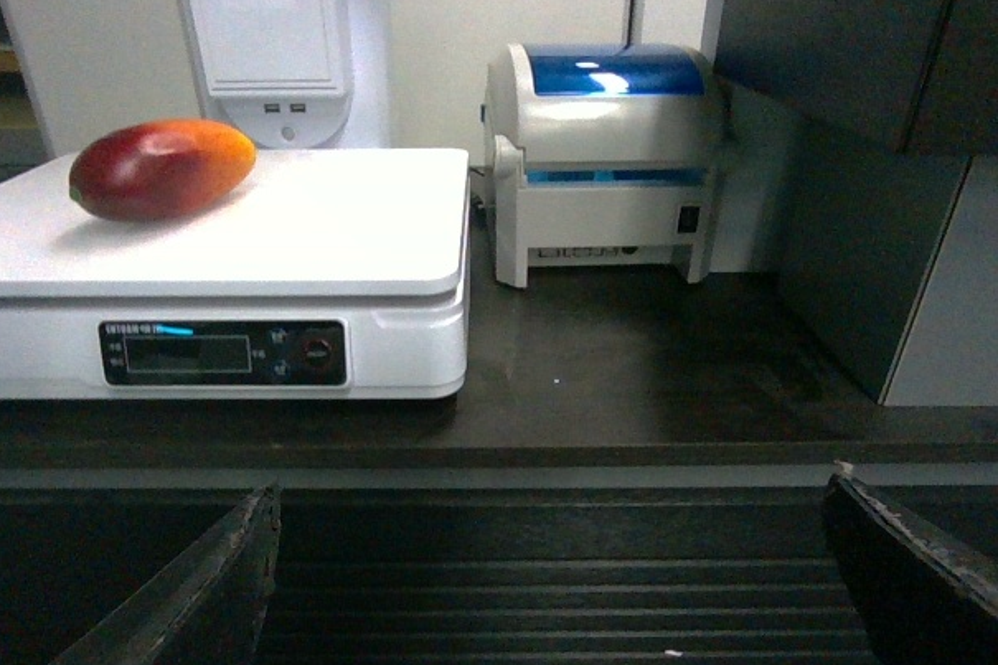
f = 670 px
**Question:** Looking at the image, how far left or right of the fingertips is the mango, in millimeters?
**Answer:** Left by 205 millimeters

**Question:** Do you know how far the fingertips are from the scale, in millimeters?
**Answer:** 295 millimeters

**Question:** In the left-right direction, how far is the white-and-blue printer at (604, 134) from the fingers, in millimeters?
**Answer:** Right by 73 millimeters

